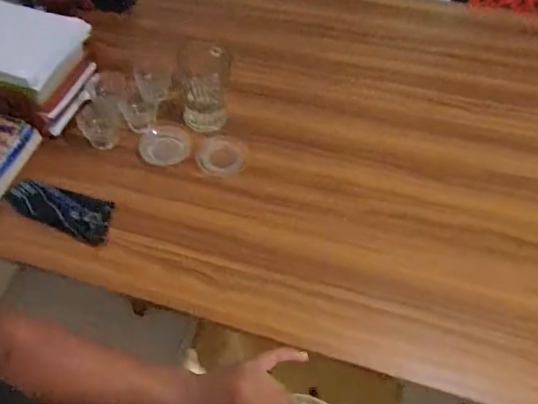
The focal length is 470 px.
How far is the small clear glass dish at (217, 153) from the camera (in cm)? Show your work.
Endpoints: (195, 156), (245, 156)
Actual size ≈ 11.9 cm
Size in the image = 245 − 195 = 50 px
Distance from the camera = focal length × actual size ÷ size in the image = 470 × 11.9 ÷ 50 = 111.9 cm
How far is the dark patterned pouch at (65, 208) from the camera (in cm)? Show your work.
Endpoints: (4, 196), (110, 225)
Actual size ≈ 24.2 cm
Size in the image = √((110 − 4)² + (225 − 196)²) = 110 px
Distance from the camera = focal length × actual size ÷ size in the image = 470 × 24.2 ÷ 110 = 103.4 cm
